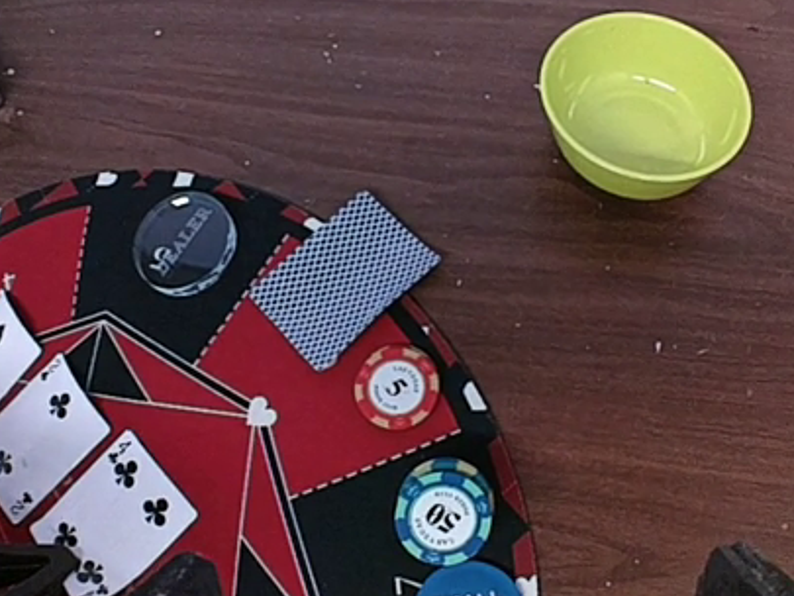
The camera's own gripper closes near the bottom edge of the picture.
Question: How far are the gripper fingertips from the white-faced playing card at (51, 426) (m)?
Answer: 0.309 metres.

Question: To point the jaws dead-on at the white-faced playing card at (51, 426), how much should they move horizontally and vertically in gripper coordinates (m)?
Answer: Left: 0.217 metres and down: 0.129 metres.

